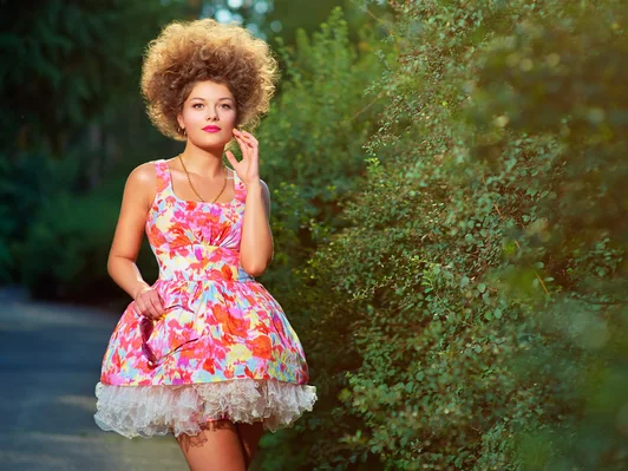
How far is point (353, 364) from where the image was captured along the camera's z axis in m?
6.86

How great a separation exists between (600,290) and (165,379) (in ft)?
5.24

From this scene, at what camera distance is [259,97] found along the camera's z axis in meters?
4.79

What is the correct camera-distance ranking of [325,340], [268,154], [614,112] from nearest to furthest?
[614,112], [325,340], [268,154]

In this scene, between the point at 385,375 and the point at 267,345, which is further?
the point at 385,375

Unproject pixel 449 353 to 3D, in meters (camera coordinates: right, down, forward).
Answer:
(0.50, 0.43, 4.59)

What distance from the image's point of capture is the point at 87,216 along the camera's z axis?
87.3 ft

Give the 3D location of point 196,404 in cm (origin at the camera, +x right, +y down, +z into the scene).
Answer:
(-39, 57, 419)

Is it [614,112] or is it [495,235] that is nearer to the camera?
[614,112]

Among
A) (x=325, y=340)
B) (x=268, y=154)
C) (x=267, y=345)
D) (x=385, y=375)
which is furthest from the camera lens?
(x=268, y=154)

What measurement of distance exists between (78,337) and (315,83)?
30.1 feet

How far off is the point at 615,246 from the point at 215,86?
1.91 metres

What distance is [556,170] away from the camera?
3838 millimetres

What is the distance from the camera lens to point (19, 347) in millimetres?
15130

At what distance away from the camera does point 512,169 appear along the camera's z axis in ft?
13.4

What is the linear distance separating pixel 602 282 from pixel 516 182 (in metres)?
1.07

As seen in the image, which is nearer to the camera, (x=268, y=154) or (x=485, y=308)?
(x=485, y=308)

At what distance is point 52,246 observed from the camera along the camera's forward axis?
25828mm

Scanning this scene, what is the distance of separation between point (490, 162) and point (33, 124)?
506 inches

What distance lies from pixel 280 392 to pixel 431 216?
121 cm

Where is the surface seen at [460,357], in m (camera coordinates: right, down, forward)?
(0.52, 0.43, 4.41)

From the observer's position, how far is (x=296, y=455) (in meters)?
7.04

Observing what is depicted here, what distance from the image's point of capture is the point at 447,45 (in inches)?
183
